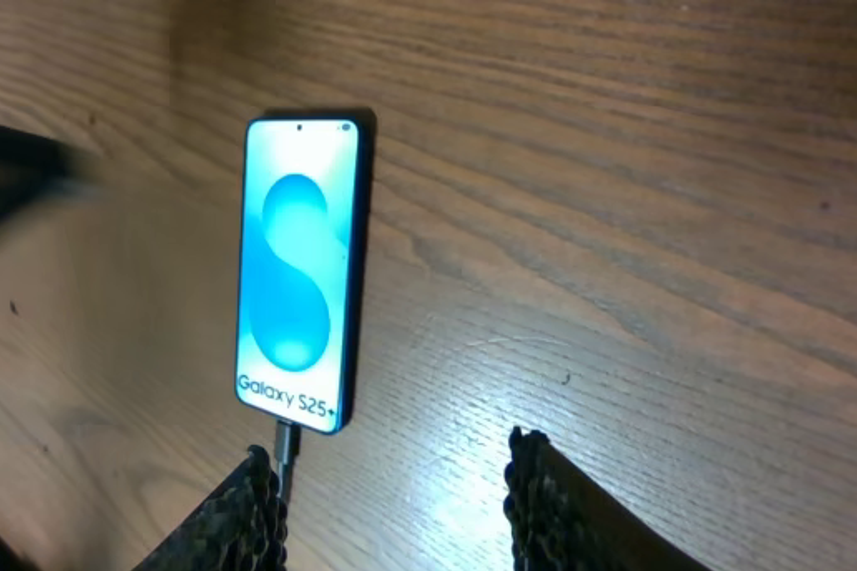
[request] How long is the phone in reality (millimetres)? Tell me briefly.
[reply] I'd guess 159mm.
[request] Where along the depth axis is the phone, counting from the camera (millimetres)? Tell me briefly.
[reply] 263mm or so.
